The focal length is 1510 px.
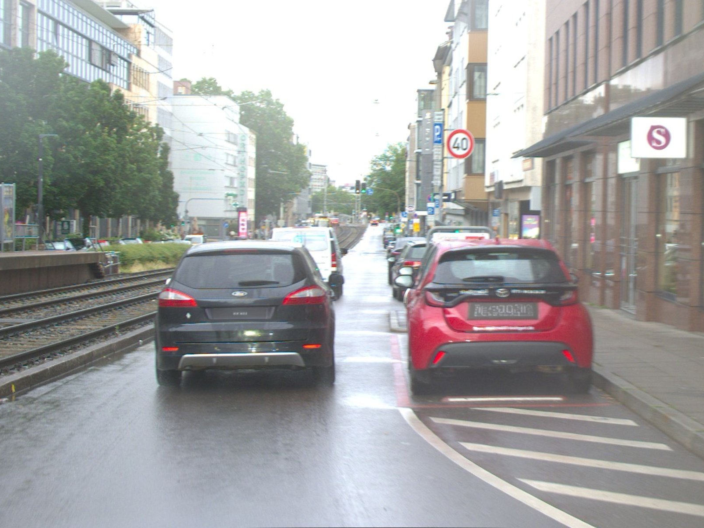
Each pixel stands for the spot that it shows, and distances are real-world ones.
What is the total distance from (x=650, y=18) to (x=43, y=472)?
19.4m

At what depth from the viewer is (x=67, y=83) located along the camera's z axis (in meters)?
77.8

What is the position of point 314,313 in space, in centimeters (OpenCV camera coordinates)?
(-35, 46, 1418)

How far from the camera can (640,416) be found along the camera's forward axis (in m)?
13.0

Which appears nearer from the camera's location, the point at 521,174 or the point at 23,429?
the point at 23,429

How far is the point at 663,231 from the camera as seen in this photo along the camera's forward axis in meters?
25.0

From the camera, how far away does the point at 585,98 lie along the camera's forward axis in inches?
1415

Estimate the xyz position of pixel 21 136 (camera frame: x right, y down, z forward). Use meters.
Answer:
(-16.50, -6.35, 75.44)

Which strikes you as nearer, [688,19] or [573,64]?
[688,19]

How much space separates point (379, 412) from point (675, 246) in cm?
1305

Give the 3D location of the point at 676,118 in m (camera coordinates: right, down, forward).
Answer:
(4.60, -2.05, 21.35)

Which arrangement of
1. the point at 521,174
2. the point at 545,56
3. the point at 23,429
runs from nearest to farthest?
1. the point at 23,429
2. the point at 545,56
3. the point at 521,174

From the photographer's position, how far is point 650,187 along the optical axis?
27267mm

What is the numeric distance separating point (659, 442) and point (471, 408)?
2.65 m

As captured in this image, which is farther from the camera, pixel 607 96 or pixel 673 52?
pixel 607 96

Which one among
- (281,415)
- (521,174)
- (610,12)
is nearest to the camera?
(281,415)

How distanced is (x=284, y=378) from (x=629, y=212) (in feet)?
49.3

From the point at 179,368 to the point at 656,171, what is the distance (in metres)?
13.3

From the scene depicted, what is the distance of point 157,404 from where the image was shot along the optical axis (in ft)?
45.8

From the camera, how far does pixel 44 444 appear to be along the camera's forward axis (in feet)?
37.5

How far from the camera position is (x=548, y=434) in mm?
11865

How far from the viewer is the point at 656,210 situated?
2535 centimetres

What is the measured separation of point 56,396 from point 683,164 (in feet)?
35.4
